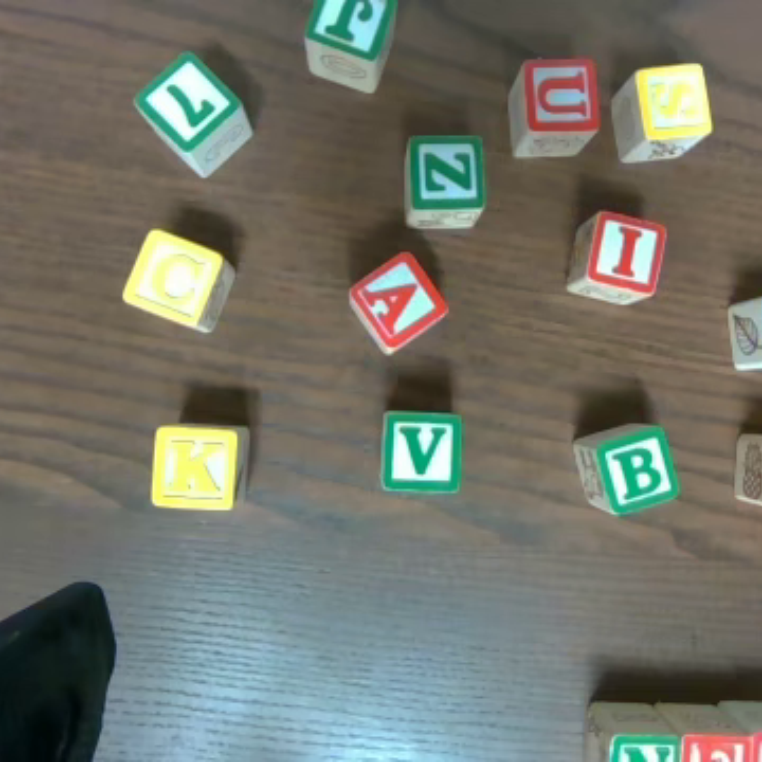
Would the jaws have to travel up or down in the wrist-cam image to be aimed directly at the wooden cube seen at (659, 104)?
up

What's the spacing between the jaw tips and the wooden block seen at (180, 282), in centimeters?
20.2

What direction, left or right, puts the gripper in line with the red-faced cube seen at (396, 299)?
left

